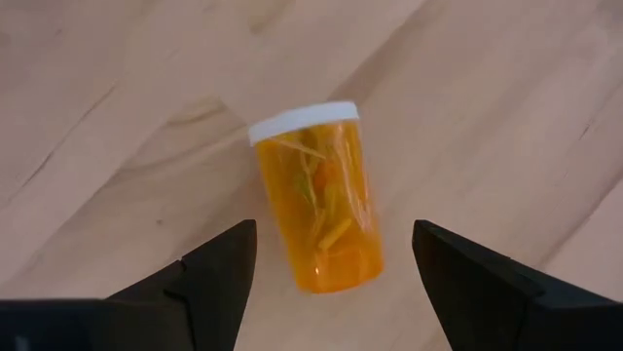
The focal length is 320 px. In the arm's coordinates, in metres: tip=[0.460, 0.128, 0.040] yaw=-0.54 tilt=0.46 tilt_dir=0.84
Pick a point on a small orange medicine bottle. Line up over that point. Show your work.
Small orange medicine bottle: pixel (316, 207)
Where the gripper would land: (336, 230)
Offset right in the image ≈ -0.007 m
Offset up in the image ≈ 0.008 m
Image right, in the arm's axes = (cos(yaw), sin(yaw)) = (cos(-0.54), sin(-0.54)) = (0.858, -0.514)
Image up, in the arm's axes = (-sin(yaw), cos(yaw)) = (0.514, 0.858)
Move = offset right × image right + offset up × image up = -0.007 × (0.858, -0.514) + 0.008 × (0.514, 0.858) = (-0.002, 0.010) m
Goal = tip + move = (0.460, 0.128) + (-0.002, 0.010) = (0.458, 0.138) m
Length of the move = √((-0.002)² + 0.010²) = 0.010 m
Already lined up (within 0.02 m)? 0.010 < 0.02, so yes
